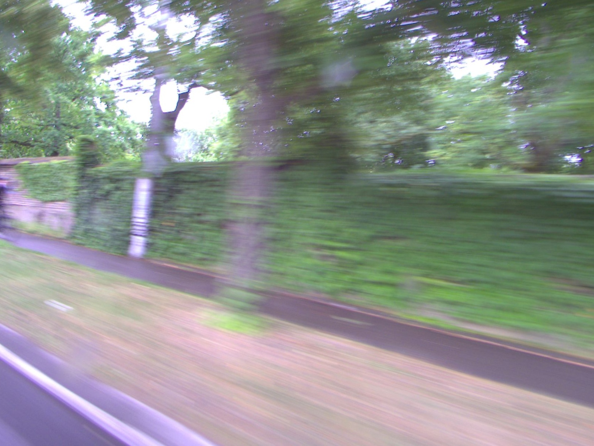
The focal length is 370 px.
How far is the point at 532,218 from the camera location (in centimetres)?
568

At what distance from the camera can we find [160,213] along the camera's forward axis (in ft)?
32.1

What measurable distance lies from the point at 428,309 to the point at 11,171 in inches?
630

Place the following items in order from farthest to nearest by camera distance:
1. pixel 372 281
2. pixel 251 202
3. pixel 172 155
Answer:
1. pixel 172 155
2. pixel 372 281
3. pixel 251 202

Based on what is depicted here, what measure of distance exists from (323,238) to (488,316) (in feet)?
10.0

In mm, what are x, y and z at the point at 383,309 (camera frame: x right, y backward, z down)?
(1589, -6748, 1538)

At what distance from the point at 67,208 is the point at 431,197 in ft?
37.9

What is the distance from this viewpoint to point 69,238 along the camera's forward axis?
11397 mm

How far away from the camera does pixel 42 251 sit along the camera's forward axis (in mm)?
8217

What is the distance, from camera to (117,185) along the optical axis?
10791 mm

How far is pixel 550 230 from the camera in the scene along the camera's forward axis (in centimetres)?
549

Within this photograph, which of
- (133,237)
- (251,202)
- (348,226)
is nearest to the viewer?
(251,202)

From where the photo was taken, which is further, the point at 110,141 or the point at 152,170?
the point at 110,141

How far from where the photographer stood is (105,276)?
6.40 meters

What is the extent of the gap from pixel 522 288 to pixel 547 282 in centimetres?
32

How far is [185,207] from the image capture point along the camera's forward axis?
9206 mm

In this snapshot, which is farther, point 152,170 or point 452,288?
point 152,170

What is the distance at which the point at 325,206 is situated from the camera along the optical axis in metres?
7.14

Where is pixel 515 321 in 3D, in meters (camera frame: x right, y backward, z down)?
(3.36, -5.66, 1.45)

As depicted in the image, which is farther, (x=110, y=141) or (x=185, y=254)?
(x=110, y=141)

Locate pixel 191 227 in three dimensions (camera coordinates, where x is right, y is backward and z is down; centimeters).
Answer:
(-270, -928, 11)

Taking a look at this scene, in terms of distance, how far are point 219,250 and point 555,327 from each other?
654 cm

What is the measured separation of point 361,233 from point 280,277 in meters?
2.11
